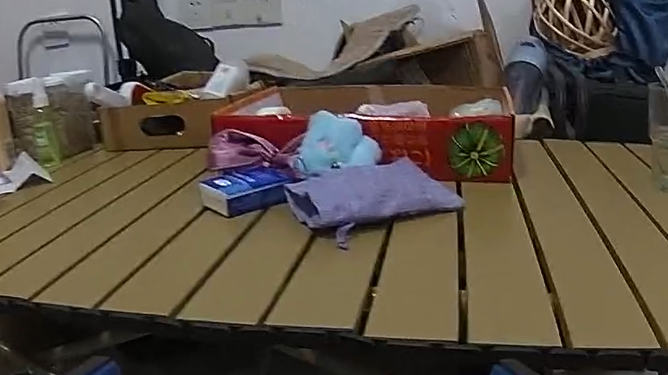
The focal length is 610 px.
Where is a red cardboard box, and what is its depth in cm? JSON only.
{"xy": [452, 148], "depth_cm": 59.5}
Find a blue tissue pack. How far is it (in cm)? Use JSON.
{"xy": [249, 188], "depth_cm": 54.7}
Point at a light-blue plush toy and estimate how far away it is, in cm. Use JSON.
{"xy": [335, 140], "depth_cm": 56.4}
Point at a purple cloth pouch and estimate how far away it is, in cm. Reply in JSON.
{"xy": [339, 199], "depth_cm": 49.2}
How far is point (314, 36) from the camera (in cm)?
136.3
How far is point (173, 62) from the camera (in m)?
1.200
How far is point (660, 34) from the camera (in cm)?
99.8
